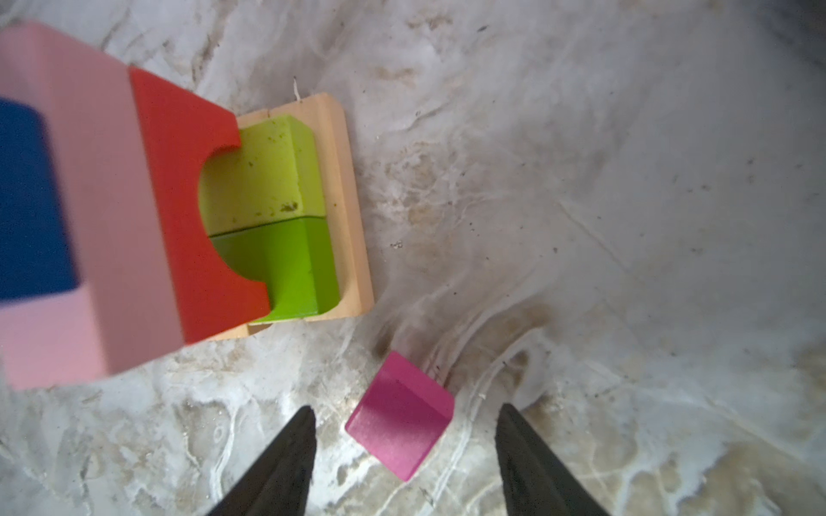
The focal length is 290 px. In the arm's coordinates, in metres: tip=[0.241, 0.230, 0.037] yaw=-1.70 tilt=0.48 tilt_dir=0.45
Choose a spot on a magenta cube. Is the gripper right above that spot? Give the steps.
Magenta cube: at (402, 414)
Going straight down, the gripper lands at: (410, 406)
Error right in the image ≈ -0.003 m
Error up in the image ≈ -0.003 m
Image right, in the arm's axes = (cos(yaw), sin(yaw)) = (cos(-1.70), sin(-1.70)) = (-0.129, -0.992)
Image up, in the arm's axes = (-sin(yaw), cos(yaw)) = (0.992, -0.129)
Move = error right · image right + error up · image up = -0.003 · (-0.129, -0.992) + (-0.003) · (0.992, -0.129) = (-0.003, 0.003) m
Goal = tip + move = (0.241, 0.230) + (-0.003, 0.003) = (0.238, 0.233) m
Distance to move = √((-0.003)² + 0.003²) = 0.004 m
Lined up (within 0.02 m)? 0.004 < 0.02, so yes
